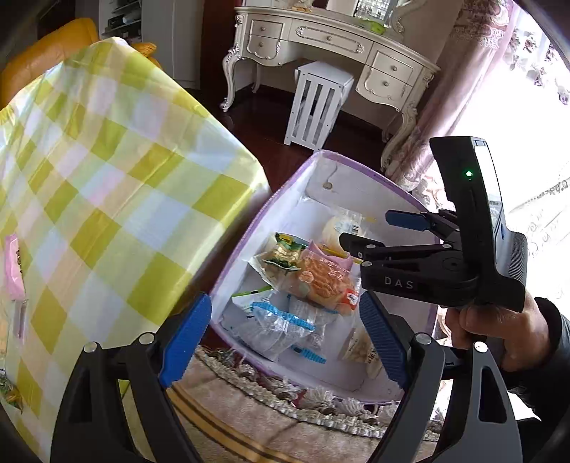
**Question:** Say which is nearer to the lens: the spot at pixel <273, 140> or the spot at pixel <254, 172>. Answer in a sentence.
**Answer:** The spot at pixel <254, 172> is the nearer one.

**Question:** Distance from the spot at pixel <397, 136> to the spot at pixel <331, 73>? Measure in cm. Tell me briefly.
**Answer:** Best guess: 52.2 cm.

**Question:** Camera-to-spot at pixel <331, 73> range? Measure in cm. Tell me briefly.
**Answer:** Looks like 86.7 cm.

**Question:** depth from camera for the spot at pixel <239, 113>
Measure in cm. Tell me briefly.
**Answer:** Depth: 137.2 cm.

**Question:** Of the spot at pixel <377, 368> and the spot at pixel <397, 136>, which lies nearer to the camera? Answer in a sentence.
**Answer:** That's the spot at pixel <377, 368>.

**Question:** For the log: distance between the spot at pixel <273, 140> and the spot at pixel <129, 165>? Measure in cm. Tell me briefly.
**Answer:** Looks like 115.3 cm.

